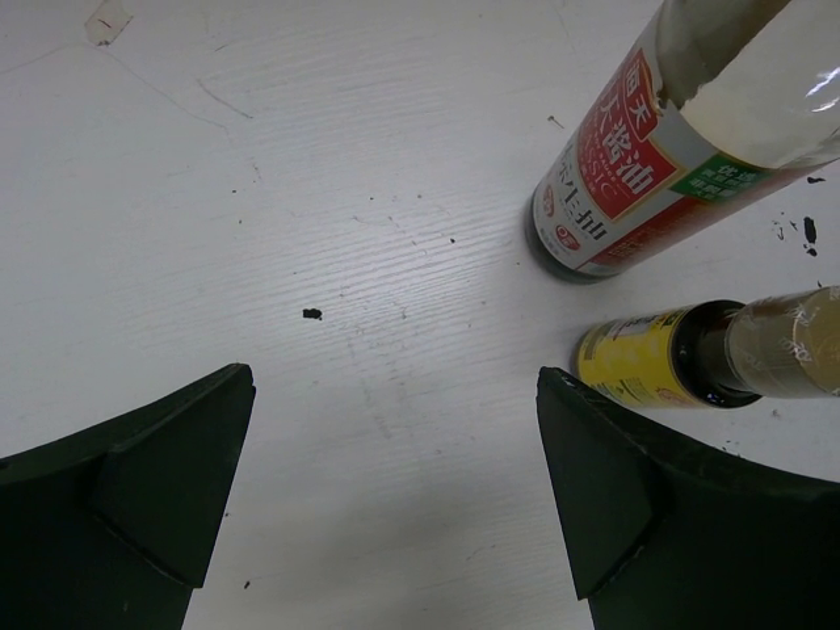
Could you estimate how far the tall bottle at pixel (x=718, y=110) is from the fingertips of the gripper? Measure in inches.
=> 4.3
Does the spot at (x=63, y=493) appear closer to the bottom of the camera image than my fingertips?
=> yes
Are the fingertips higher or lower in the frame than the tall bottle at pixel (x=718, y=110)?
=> lower
